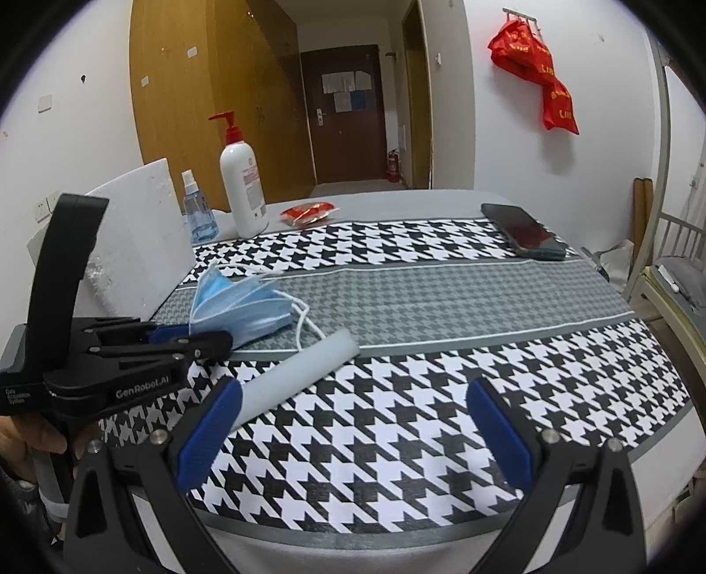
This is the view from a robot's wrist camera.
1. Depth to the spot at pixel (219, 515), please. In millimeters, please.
approximately 98 millimeters
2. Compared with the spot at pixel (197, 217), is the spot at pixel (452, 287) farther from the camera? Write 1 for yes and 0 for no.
0
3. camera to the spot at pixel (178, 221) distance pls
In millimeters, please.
approximately 290 millimeters
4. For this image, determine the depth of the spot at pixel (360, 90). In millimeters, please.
approximately 2809 millimeters
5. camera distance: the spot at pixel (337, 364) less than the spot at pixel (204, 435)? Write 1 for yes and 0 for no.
0
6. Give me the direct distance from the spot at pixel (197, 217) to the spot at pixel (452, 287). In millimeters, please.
approximately 406 millimeters
